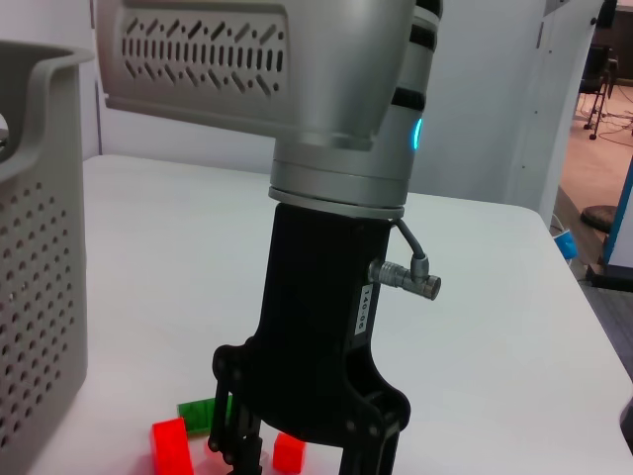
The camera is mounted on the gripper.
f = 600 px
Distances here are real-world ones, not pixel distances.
The distance separating the spot at pixel (364, 313) and the spot at pixel (495, 402) is roughly 20.3 cm.
The segment joining the spot at pixel (342, 356) and the spot at pixel (321, 161) has a length of 7.0 cm.
The z-distance from the camera to the spot at pixel (248, 239) is 58.3 cm.
The straight-line distance between the spot at pixel (291, 301) and the spot at pixel (248, 239) is 36.6 cm.
Comparing the spot at pixel (321, 161) and the spot at pixel (150, 307), the smaller distance from the camera belongs to the spot at pixel (321, 161).
Along the camera's viewing axis, the spot at pixel (364, 313) is 22.0 cm out.
